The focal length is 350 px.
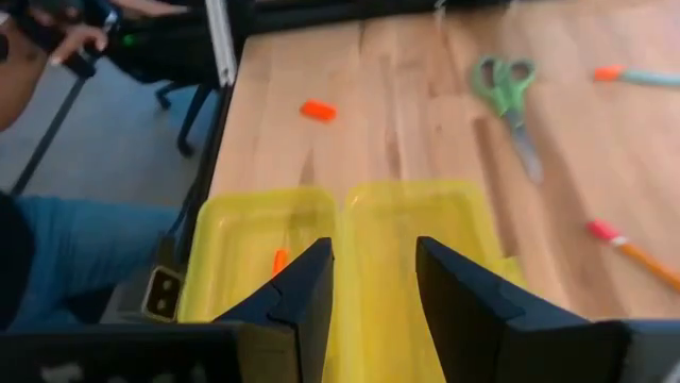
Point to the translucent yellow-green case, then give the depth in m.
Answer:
[303, 221], 0.376 m

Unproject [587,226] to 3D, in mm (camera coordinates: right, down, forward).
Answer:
(232, 32, 331)

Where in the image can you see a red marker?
(278,261)

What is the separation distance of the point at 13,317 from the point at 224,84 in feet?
1.382

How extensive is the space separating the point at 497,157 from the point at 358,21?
332 mm

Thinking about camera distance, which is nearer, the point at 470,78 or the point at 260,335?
the point at 260,335

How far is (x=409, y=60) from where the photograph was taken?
19.44 inches

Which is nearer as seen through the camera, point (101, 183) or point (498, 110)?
point (498, 110)

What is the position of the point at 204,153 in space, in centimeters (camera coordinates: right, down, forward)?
(-18.9, -5.2, 45.4)

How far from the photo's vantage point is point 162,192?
1463 mm

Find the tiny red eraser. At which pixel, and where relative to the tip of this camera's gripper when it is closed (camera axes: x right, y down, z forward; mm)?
[318, 110], offset (-50, -128, 350)

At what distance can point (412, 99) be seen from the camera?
452 millimetres

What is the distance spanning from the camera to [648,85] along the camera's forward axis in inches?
16.14

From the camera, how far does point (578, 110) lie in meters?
0.406

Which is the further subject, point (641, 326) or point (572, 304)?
point (572, 304)

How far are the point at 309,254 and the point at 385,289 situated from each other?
252mm

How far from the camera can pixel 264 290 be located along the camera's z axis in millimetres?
71

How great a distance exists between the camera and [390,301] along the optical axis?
320mm

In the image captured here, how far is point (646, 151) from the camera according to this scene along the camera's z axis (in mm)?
365

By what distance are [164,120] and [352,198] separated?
1.659 meters
